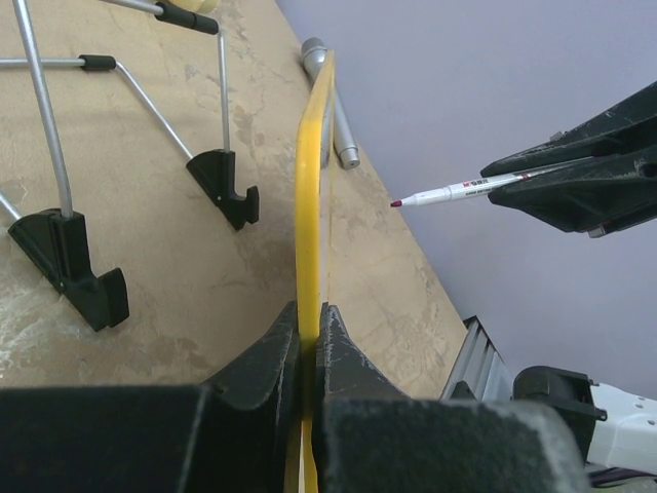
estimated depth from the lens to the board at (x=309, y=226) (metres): 0.095
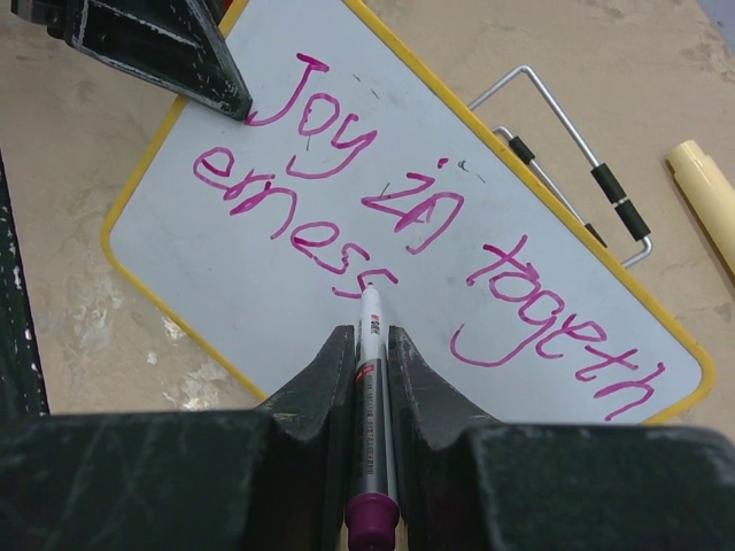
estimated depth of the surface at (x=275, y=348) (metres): 0.268
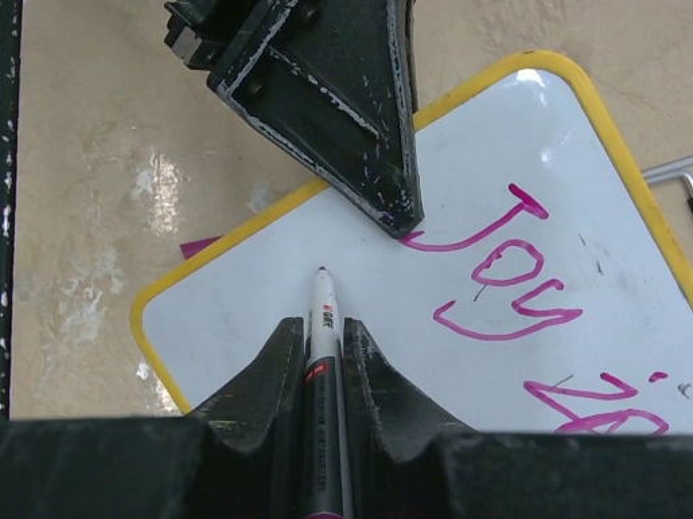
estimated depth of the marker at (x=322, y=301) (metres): 0.164
